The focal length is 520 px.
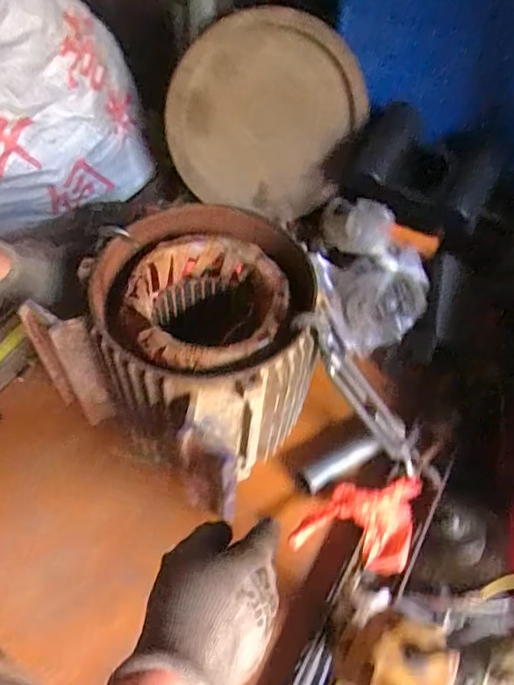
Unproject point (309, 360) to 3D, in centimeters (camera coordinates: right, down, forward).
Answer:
(5.4, 1.9, 54.1)

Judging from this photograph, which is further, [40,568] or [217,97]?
[217,97]

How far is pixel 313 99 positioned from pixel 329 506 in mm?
557

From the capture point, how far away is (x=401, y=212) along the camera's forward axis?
77.2 cm

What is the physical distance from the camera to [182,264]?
0.59 metres

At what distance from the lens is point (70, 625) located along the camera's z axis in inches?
21.83

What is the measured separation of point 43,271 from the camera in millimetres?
566

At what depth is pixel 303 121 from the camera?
0.78 meters

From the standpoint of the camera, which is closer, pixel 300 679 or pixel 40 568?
pixel 300 679

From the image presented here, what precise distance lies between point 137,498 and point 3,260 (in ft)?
1.03

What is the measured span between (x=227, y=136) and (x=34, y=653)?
0.74 metres

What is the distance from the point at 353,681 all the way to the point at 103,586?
28.0cm

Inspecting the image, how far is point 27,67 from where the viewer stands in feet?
2.14

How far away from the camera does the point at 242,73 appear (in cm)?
73.3

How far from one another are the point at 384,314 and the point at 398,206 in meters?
0.17

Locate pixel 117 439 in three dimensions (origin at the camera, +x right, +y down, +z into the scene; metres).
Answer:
(-0.179, 0.125, 0.674)

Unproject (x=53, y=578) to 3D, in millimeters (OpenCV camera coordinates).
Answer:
(-228, 264, 584)

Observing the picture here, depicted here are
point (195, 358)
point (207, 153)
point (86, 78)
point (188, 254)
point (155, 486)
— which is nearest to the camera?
point (195, 358)

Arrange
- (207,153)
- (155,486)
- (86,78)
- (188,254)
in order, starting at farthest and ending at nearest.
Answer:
1. (207,153)
2. (86,78)
3. (155,486)
4. (188,254)

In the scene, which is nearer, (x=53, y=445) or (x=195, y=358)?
(x=195, y=358)

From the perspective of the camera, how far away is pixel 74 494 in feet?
2.09

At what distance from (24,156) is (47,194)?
0.202 ft

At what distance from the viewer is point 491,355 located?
70.5 centimetres
